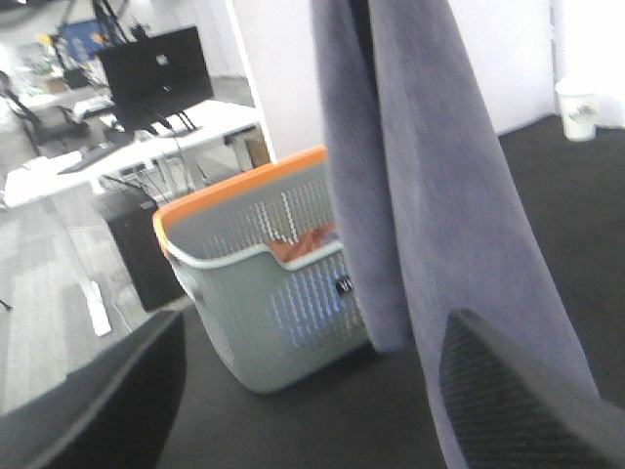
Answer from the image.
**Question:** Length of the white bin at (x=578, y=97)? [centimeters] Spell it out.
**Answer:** fourteen centimetres

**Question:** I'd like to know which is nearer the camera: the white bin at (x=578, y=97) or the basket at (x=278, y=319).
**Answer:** the basket

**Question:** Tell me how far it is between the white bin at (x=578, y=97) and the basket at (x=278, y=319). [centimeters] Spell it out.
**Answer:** eighty-six centimetres

